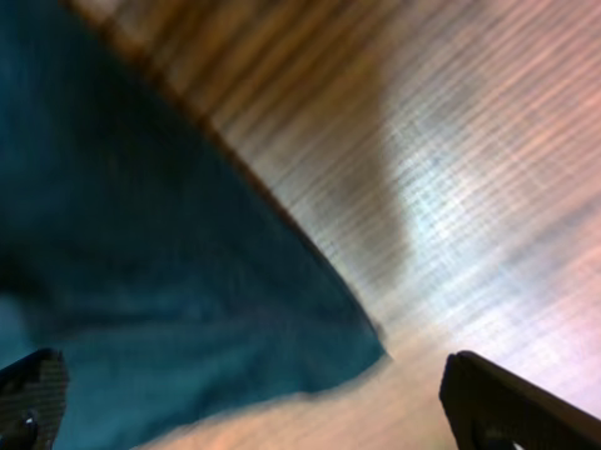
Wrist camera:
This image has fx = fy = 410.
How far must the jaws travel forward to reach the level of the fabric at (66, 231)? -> 0.014 m
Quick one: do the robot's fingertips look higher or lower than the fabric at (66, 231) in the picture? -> Lower
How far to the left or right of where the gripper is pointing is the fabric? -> Left: 0.044 m
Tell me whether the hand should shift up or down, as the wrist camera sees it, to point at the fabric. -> Up
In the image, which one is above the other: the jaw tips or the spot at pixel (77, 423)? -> The jaw tips
